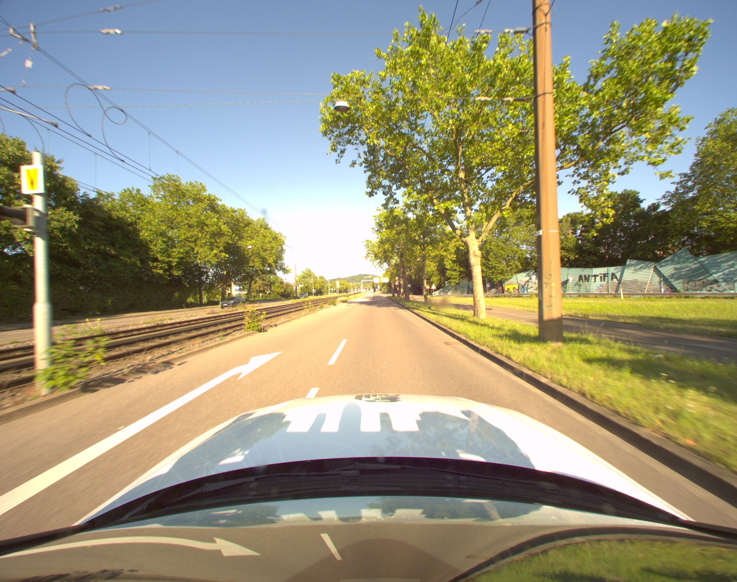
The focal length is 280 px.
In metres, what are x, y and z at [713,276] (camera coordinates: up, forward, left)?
(1.27, 28.35, -34.95)

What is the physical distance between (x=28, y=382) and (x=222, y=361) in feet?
10.1

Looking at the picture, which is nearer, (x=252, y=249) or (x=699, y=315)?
(x=699, y=315)

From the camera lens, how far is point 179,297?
127ft

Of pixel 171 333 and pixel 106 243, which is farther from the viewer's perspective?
pixel 106 243

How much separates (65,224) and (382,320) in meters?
27.1

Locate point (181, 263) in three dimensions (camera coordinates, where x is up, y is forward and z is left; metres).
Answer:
(3.42, 37.44, 26.06)

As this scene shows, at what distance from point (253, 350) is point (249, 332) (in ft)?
9.67

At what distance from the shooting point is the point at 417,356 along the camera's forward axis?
20.9 ft

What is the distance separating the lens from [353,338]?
29.2 feet

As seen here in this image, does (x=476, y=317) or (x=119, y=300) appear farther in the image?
(x=119, y=300)

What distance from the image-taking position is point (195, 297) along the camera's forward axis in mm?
54587

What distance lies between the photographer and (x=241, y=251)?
47.9 meters

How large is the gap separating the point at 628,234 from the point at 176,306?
63103 millimetres

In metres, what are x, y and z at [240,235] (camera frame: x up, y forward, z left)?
(10.10, 52.66, 25.49)

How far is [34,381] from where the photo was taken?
505 cm

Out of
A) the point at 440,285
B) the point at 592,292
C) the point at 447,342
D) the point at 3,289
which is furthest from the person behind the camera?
the point at 440,285

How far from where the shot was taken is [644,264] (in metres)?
33.2

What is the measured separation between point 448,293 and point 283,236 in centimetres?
4136

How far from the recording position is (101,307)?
2729cm

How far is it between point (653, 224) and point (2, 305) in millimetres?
62392

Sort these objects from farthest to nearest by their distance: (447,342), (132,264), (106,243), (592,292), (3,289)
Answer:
1. (592,292)
2. (132,264)
3. (106,243)
4. (3,289)
5. (447,342)

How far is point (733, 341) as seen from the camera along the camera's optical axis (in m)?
7.17
